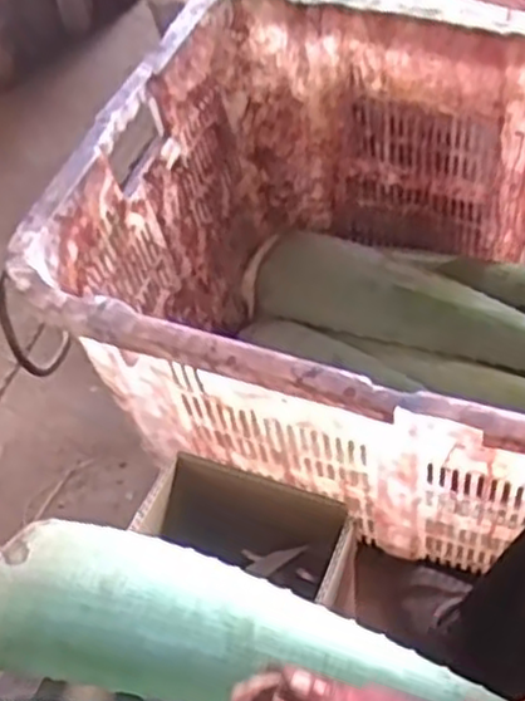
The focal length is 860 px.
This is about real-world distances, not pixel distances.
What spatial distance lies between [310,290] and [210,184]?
0.16 meters

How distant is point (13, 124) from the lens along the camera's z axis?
5.287 feet

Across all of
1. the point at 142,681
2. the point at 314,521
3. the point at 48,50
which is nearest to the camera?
the point at 142,681

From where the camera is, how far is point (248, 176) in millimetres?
1124

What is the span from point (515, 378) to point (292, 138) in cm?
39.9

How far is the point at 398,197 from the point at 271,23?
9.79 inches

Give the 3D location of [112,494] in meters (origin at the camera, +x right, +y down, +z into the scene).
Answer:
(-0.168, 0.167, 1.013)

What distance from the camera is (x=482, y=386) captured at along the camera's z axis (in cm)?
96.8

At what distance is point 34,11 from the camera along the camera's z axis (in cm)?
158.3

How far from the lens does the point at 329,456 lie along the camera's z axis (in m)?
0.77

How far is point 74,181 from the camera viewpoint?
2.693 ft

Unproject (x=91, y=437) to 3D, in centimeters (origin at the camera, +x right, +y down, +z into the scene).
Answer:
(-19.2, 10.5, 103.3)

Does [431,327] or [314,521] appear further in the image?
[431,327]

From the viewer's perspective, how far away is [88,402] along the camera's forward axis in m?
1.02

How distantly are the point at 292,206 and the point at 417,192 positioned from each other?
0.550 ft

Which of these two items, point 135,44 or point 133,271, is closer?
point 133,271

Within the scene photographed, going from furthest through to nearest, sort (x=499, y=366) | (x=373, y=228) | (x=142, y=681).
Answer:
1. (x=373, y=228)
2. (x=499, y=366)
3. (x=142, y=681)

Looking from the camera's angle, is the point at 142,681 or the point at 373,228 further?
the point at 373,228

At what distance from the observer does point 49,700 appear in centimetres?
54.6

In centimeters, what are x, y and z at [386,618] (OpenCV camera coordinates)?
(12.7, 28.0, 86.7)

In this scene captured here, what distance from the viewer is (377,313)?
1.04 meters

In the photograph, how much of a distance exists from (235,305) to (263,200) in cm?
13.9

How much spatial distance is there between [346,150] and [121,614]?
2.305ft
